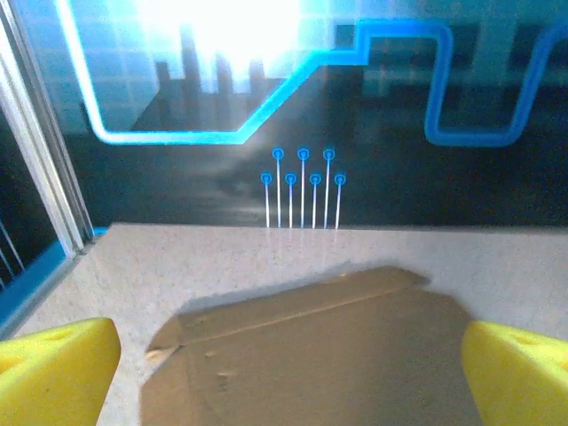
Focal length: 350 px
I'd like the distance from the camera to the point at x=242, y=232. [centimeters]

54.7 cm

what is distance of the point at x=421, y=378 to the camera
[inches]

12.9 in

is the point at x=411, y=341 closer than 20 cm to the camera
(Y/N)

N

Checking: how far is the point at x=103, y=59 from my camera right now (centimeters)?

45.1 cm

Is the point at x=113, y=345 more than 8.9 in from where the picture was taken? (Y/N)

N

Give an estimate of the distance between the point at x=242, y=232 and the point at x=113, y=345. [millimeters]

456 mm

